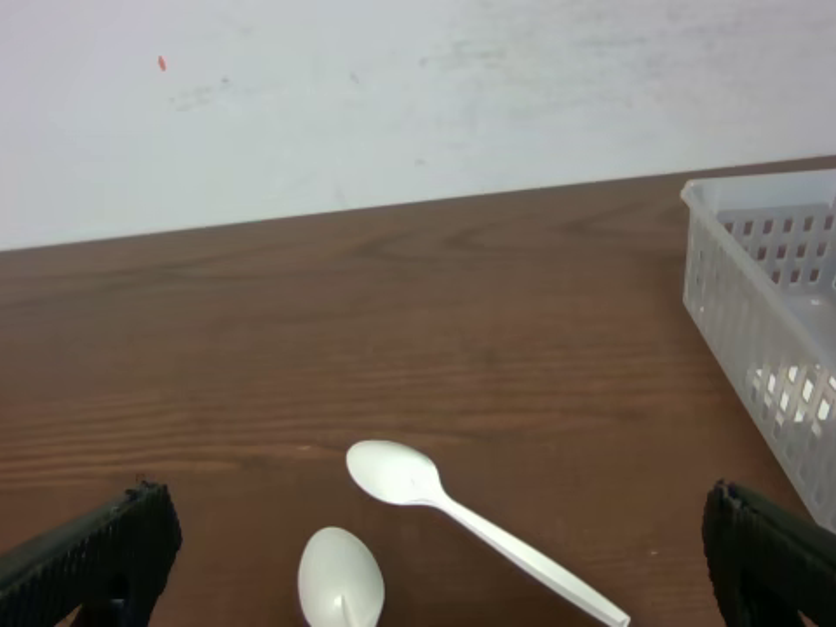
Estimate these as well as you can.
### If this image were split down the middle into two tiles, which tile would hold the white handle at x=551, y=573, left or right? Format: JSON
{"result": "right"}

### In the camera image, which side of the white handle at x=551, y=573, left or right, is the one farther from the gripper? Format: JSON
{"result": "right"}

